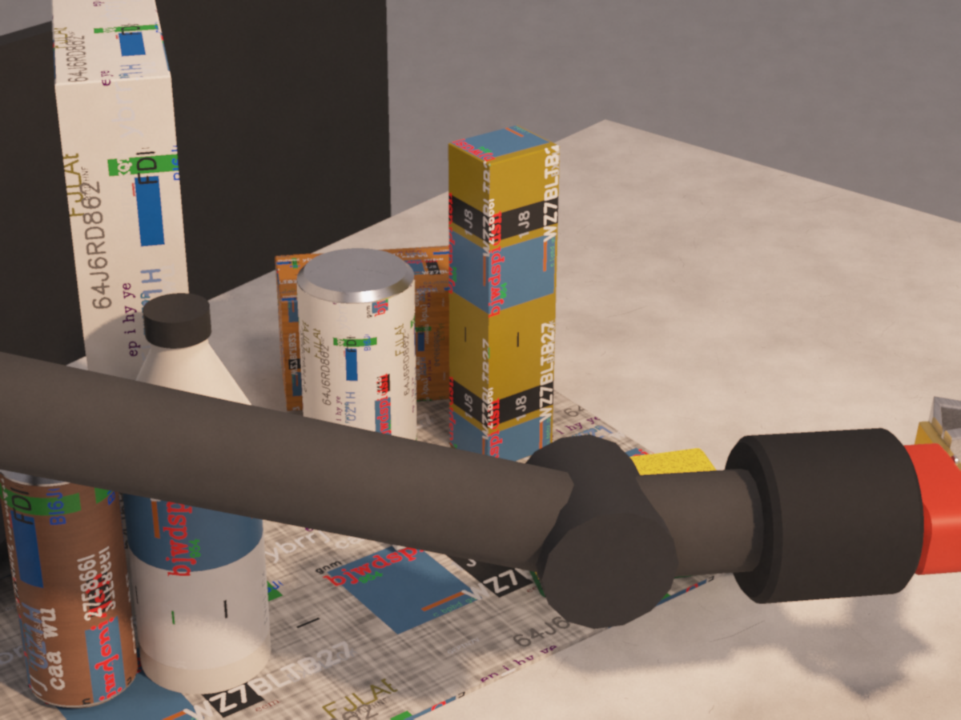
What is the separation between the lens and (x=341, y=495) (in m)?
0.722

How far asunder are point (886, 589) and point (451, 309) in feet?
1.126

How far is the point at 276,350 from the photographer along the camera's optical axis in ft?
3.927

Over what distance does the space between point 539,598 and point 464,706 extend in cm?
9.3

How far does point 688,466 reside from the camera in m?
1.000

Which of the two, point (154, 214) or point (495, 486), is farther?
point (154, 214)

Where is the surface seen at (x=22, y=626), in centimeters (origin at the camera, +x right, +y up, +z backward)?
(-21.7, -12.6, -85.5)

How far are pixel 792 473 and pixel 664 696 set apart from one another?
16.9 cm

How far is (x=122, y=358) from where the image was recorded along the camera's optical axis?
0.863 m

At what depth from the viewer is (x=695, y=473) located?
0.787m

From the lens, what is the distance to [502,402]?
104.2 cm

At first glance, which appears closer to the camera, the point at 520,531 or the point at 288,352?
the point at 520,531

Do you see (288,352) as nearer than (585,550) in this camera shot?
No

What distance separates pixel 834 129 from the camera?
3247 mm

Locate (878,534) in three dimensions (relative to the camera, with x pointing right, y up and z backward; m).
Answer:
(0.169, -0.074, -0.768)

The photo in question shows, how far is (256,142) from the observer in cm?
163.4

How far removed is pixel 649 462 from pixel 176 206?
12.46 inches

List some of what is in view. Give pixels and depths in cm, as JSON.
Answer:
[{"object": "can", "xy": [359, 340], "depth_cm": 100.1}]
